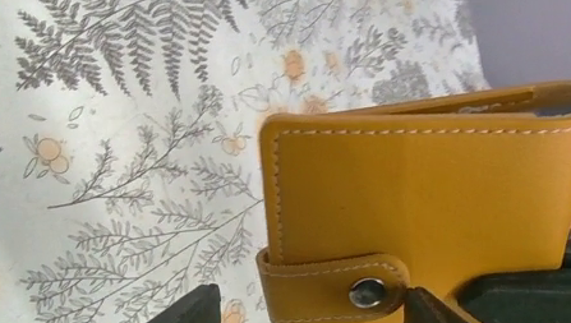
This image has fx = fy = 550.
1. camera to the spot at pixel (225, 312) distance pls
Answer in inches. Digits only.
12.0
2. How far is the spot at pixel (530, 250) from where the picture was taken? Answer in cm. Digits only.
14.2
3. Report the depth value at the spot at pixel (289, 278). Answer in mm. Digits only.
141
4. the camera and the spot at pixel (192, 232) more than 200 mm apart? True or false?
true
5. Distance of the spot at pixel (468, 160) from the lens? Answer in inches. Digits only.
4.9
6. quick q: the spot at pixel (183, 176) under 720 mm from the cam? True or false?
true
